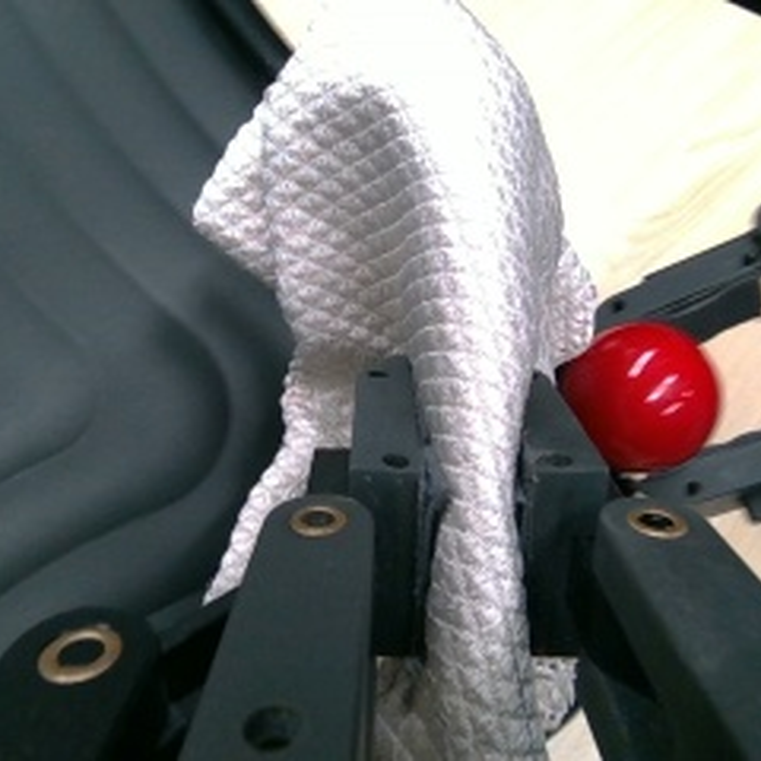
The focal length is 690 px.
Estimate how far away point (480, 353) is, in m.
0.088
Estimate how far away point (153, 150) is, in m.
0.151
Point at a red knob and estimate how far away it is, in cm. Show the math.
Position in the image: (635, 385)
Endpoints: (606, 331), (685, 457)
Size in the image = √((685 − 606)² + (457 − 331)²) = 149 px
True size ≈ 2.8 cm
Depth = focal length × true size / size in the image = 690 × 2.8 / 149 = 13.0 cm
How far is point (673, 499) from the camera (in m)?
0.135
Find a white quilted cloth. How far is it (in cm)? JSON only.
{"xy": [378, 198], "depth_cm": 9.3}
